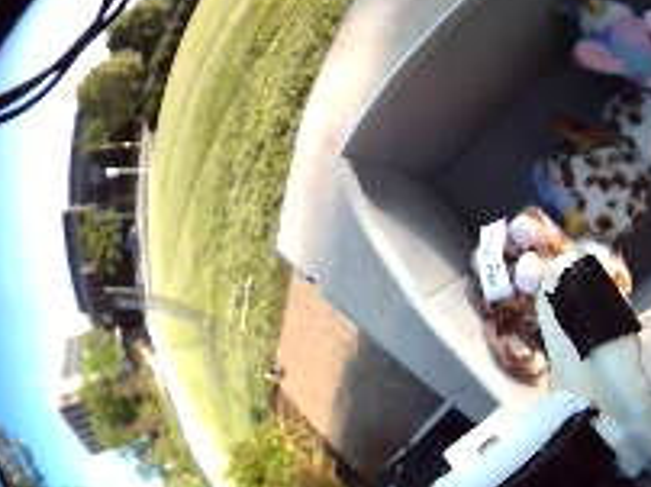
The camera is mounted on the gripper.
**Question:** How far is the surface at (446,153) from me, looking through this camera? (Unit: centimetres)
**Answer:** 22.0 centimetres.

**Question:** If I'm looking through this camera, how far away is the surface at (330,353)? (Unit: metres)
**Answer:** 1.336 metres.

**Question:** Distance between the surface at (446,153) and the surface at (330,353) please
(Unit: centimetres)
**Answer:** 133.2 centimetres.

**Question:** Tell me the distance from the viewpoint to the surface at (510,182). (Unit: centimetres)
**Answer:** 20.0 centimetres.

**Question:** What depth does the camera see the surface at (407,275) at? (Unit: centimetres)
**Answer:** 14.1 centimetres.

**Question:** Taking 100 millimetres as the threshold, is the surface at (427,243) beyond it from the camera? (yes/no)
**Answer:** Yes.

